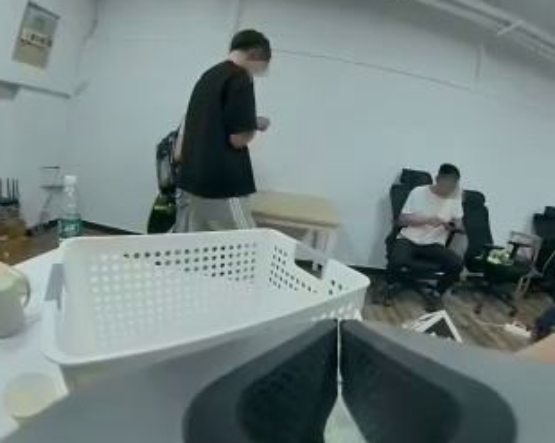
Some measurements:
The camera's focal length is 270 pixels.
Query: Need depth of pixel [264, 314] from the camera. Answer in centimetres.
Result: 53.7 cm
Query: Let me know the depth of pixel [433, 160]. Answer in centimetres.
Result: 246.1 cm
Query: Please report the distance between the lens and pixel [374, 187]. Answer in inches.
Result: 102.6 in
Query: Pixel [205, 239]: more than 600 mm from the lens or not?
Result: no
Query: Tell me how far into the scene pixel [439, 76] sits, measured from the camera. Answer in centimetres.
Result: 223.9 cm
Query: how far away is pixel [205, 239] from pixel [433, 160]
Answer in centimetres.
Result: 271.5 cm
